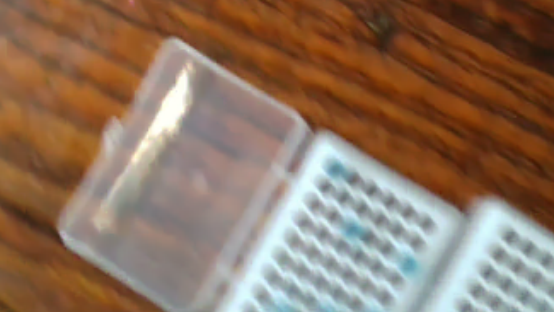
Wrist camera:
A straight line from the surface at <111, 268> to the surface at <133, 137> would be 7.4cm long.
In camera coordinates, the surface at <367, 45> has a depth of 43.7cm.
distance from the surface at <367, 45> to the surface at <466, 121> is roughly 7.1cm
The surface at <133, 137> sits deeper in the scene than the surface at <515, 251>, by 6.9cm.
